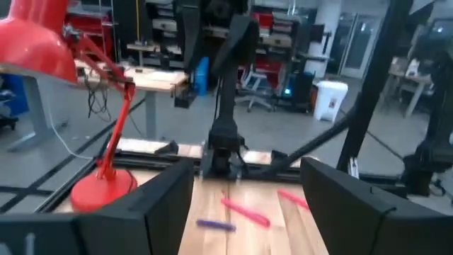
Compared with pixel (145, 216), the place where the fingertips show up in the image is higher.
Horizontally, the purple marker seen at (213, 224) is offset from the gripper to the left.
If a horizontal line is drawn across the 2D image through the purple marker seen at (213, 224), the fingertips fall above it.
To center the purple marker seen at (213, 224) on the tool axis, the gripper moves 0.045 m left and 0.318 m down.
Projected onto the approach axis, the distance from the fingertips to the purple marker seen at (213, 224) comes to 0.312 m.
